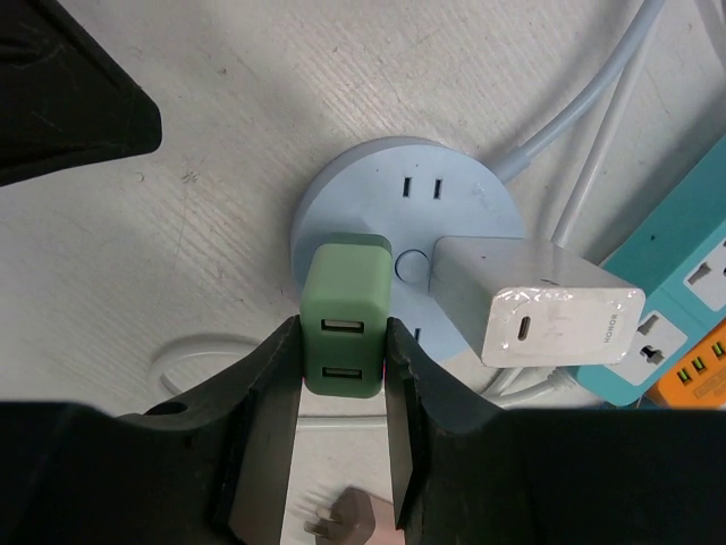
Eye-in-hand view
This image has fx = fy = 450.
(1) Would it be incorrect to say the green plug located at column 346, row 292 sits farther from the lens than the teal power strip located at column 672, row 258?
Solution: yes
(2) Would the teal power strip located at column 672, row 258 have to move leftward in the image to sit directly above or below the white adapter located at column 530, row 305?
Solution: yes
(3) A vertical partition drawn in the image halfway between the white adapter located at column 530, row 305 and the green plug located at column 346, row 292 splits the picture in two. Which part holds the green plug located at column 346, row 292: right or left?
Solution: left
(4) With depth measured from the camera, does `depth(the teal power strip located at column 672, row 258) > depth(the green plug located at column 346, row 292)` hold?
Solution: yes
